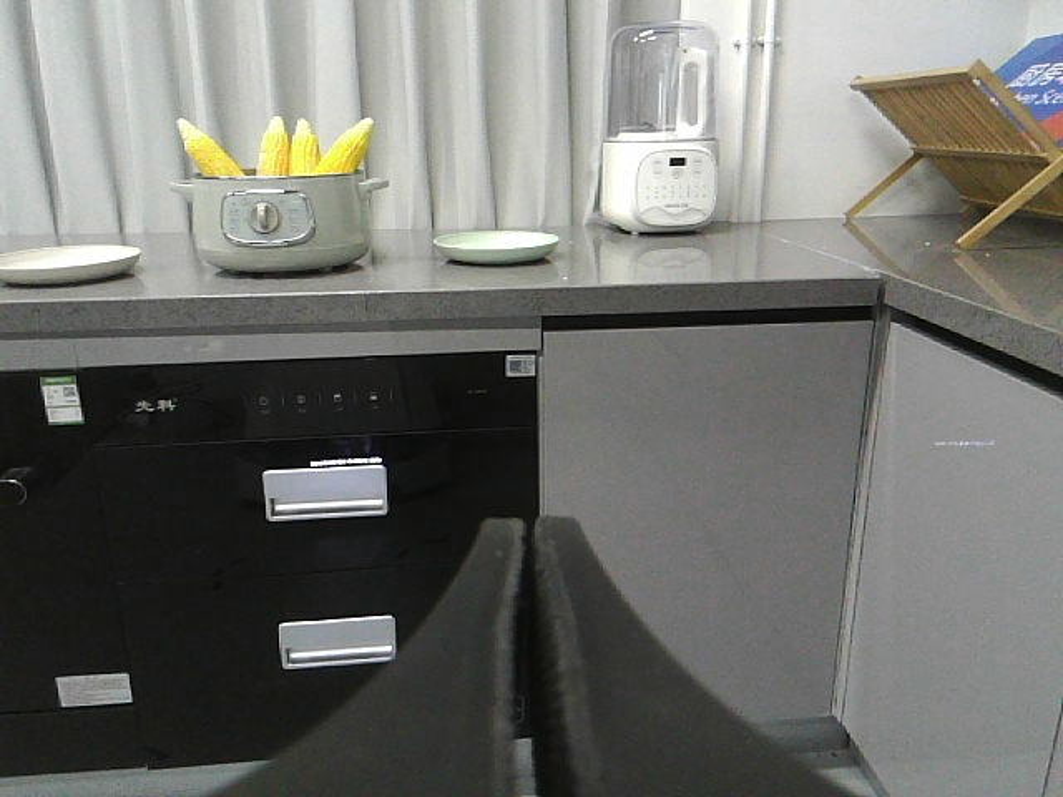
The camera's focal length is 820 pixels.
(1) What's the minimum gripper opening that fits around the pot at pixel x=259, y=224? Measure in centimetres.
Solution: 12.3
